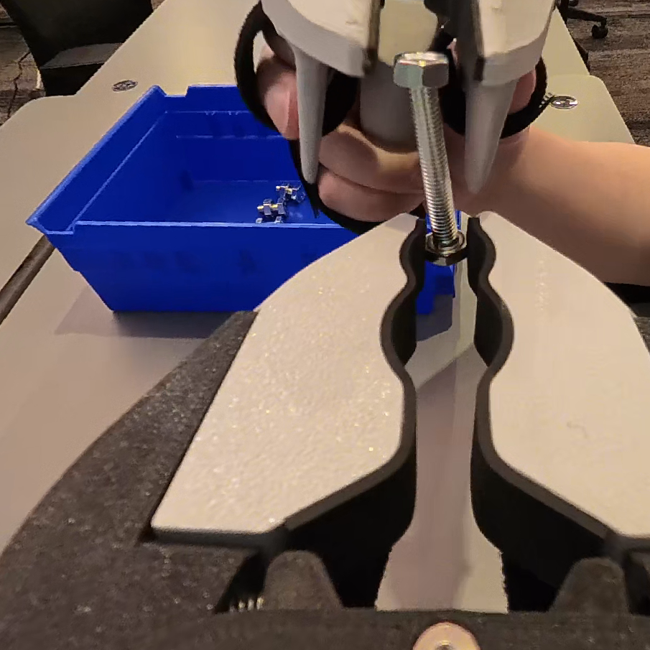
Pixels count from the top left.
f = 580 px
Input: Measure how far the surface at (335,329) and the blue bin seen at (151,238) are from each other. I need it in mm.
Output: 364 mm
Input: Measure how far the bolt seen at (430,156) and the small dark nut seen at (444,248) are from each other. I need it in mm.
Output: 22 mm
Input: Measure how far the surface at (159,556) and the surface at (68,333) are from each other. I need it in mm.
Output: 481 mm
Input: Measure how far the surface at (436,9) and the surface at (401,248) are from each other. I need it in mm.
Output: 83 mm
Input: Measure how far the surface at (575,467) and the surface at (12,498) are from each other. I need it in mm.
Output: 422 mm
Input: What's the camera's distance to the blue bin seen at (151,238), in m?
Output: 0.434 m
